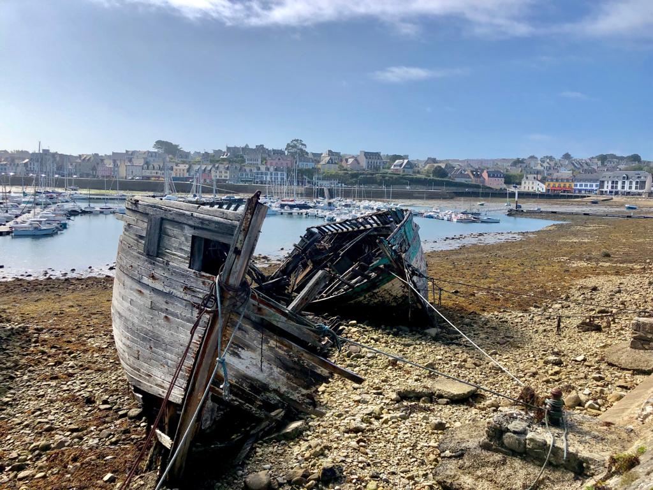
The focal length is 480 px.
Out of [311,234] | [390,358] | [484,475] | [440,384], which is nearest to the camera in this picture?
[484,475]

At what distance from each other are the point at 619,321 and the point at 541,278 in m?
8.69

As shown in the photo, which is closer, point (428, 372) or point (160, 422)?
point (160, 422)

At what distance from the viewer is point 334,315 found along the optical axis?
42.5 feet

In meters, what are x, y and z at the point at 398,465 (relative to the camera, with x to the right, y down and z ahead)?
(0.92, 2.80, 6.11)

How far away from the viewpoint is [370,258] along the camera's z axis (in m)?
13.7

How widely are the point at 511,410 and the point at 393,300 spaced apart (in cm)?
568

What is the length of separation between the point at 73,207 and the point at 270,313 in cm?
7126

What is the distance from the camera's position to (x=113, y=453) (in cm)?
735

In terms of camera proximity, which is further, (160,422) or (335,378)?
(335,378)

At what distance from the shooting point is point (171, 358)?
6.70 m

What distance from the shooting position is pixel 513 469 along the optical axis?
17.9 feet

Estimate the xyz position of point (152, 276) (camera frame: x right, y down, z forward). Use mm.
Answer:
(-2543, 460, 7000)

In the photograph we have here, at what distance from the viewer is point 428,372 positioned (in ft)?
29.7

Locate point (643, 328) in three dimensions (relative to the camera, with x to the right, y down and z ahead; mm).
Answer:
(6025, 1580, 9117)

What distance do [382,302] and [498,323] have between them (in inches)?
128

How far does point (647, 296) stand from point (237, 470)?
12.9 meters

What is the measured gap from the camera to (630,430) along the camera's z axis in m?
5.76

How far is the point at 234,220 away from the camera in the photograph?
20.4 ft

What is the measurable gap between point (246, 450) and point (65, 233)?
4764 centimetres

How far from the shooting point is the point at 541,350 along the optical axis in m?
10.2

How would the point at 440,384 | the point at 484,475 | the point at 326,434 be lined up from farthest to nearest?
the point at 440,384 → the point at 326,434 → the point at 484,475

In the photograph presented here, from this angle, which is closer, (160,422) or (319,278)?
(160,422)
